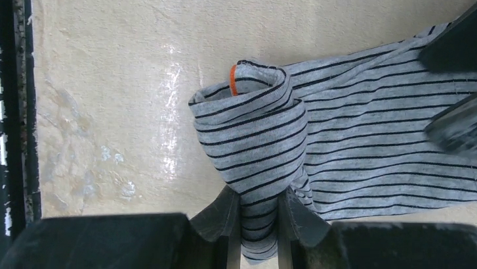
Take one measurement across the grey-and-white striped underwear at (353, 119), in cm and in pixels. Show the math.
Real size ~ 9.0 cm
Edges: (338, 56), (378, 215)
Apparent size = sqrt((378 - 338)**2 + (215 - 56)**2) = 164 px
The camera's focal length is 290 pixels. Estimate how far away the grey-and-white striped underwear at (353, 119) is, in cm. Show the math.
Distance from the camera = focal length * real size / apparent size = 290 * 9.0 / 164 = 15.9 cm
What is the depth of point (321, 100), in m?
0.14
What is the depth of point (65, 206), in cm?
17.1
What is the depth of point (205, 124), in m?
0.11
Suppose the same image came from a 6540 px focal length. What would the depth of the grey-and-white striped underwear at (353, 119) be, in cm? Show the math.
Distance from the camera = focal length * real size / apparent size = 6540 * 9.0 / 164 = 358.9 cm
